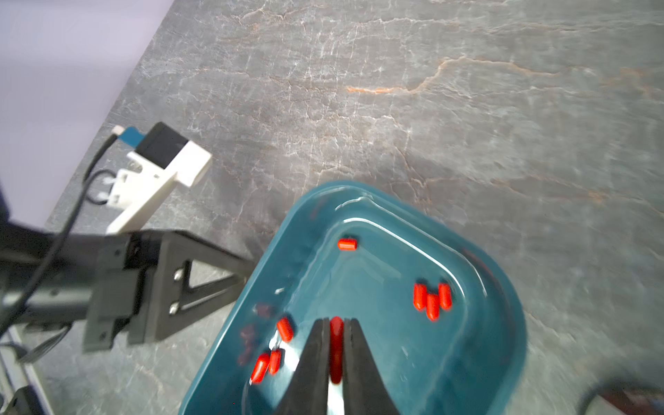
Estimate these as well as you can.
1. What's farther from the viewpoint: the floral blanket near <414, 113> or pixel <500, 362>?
Not found
2. Please identify which of pixel <569, 264> and the storage box near <507, 316> is nearest the camera.
The storage box near <507, 316>
3. Range to the screw protection sleeves near <336, 334>?
0.086 m
4. Taking depth into account, what's the distance between the desk near <468, 143> and pixel <593, 18>?
0.142 m
